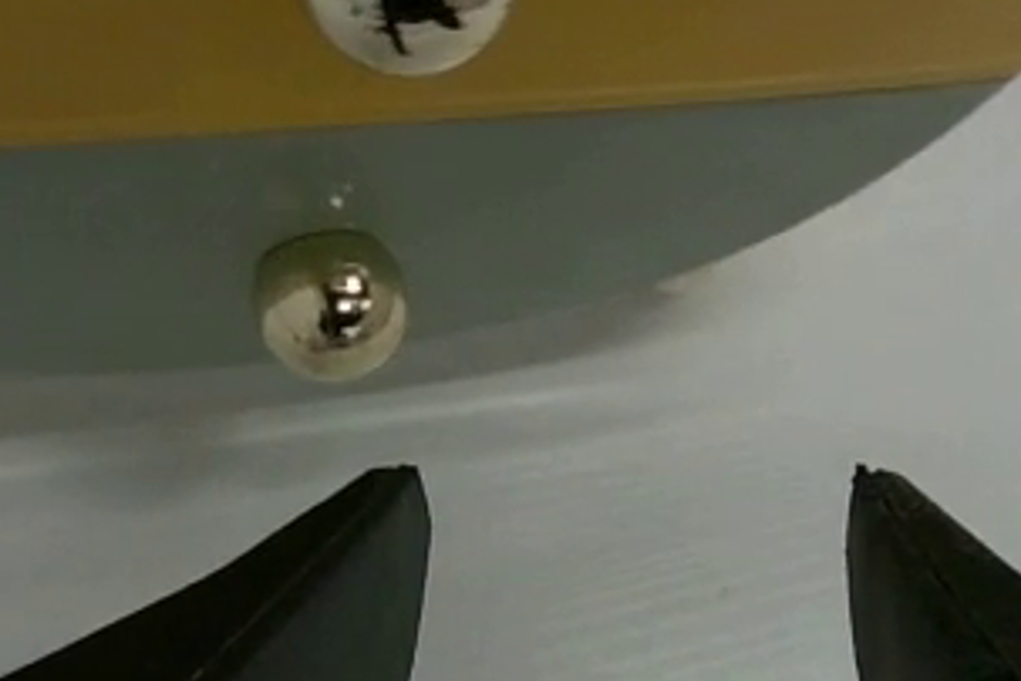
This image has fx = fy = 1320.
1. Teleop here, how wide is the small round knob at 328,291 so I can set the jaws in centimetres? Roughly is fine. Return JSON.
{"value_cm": 2}
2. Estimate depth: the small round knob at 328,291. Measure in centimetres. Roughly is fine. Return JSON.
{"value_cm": 19}
